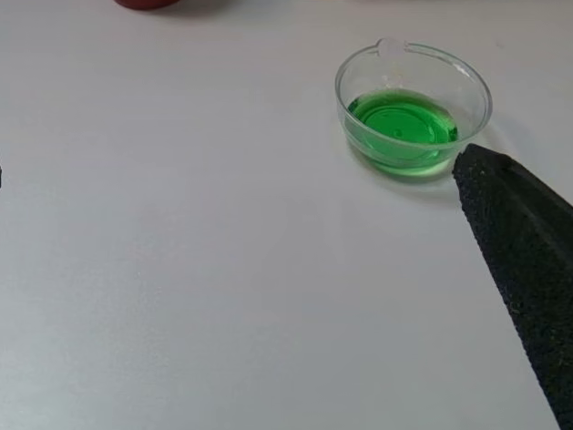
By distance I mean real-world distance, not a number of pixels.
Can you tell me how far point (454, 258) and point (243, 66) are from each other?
0.636ft

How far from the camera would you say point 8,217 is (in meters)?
0.328

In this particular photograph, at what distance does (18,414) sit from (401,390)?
18.3cm

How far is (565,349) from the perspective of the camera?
99mm

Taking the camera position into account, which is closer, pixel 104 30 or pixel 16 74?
pixel 16 74

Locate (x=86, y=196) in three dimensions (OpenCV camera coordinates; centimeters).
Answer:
(-12.1, -1.1, 34.2)

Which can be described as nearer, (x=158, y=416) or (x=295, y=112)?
(x=158, y=416)

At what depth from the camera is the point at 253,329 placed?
1.005 feet

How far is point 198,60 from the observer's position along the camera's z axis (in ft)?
1.382

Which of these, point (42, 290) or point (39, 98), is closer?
point (42, 290)

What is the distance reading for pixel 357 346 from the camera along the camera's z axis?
12.11 inches

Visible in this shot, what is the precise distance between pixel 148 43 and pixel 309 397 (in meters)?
0.280

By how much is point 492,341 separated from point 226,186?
0.163 m

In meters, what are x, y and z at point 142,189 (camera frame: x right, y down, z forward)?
(-0.088, -0.016, 0.349)

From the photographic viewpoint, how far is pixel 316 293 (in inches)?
12.68

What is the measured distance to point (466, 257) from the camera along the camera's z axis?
13.56 inches

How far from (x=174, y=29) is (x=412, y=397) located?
30.6cm

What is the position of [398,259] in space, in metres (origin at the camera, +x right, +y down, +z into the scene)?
(0.059, 0.024, 0.340)

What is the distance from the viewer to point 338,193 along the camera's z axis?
36.2 cm

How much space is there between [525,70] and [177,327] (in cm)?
30.8

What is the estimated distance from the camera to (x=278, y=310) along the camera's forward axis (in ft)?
1.030

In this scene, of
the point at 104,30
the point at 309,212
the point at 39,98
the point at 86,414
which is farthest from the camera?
the point at 104,30

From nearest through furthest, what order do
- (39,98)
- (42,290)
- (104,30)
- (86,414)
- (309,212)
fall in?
(86,414) < (42,290) < (309,212) < (39,98) < (104,30)
